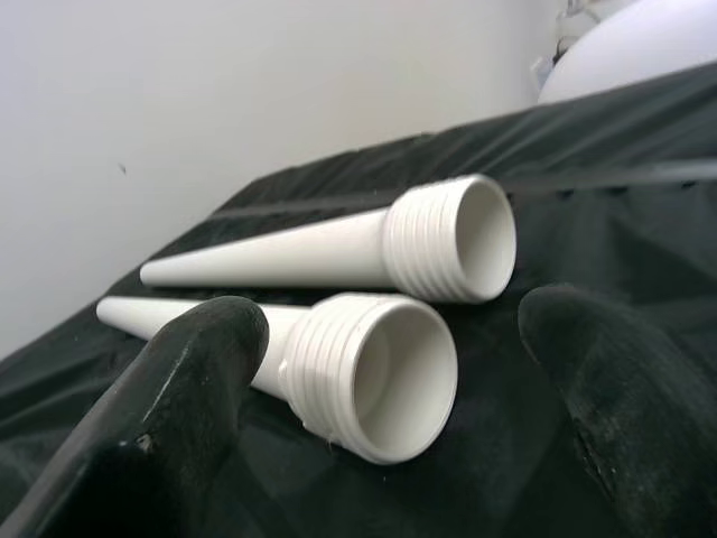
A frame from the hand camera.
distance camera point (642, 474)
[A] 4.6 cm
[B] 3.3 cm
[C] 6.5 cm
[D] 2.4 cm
[C]
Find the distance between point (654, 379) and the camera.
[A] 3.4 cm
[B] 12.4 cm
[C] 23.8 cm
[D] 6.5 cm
[D]
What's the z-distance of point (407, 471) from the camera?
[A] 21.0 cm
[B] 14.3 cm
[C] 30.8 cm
[B]
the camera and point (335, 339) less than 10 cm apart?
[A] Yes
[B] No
[B]
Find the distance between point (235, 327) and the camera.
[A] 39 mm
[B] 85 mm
[B]
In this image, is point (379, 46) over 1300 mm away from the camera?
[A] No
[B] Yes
[A]
